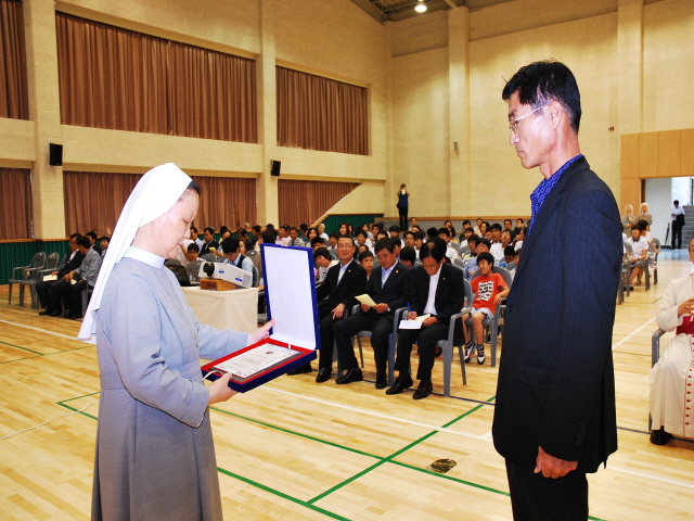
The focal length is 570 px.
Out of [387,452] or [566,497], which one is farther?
[387,452]

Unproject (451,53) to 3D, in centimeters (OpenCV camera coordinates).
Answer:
(361, -712, 1952)

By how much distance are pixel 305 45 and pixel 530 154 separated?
58.1 feet

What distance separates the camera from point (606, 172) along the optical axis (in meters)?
17.3

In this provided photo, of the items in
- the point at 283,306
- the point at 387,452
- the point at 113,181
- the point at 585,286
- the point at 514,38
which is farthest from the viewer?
the point at 514,38

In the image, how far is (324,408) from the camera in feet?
16.2

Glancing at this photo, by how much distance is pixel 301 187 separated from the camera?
1909 cm

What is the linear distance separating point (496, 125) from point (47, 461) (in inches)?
700

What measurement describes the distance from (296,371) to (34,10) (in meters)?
11.1

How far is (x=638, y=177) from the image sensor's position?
16.5 metres

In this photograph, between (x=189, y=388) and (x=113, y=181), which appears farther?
(x=113, y=181)

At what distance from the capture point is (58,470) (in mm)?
3766

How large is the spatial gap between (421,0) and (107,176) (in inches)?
408

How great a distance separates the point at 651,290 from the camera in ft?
36.2

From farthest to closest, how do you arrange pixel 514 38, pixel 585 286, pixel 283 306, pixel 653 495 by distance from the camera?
pixel 514 38, pixel 653 495, pixel 283 306, pixel 585 286

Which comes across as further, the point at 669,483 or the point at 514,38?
the point at 514,38

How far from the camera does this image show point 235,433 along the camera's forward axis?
172 inches

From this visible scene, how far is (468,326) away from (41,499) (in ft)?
15.1

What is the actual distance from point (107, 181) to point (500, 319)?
11.5 meters

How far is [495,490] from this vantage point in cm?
334

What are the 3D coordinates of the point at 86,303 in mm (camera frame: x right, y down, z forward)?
(-4269, 701, 9266)

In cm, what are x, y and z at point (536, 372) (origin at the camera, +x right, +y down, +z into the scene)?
(55, 33, 165)

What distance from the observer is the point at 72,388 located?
18.3 feet
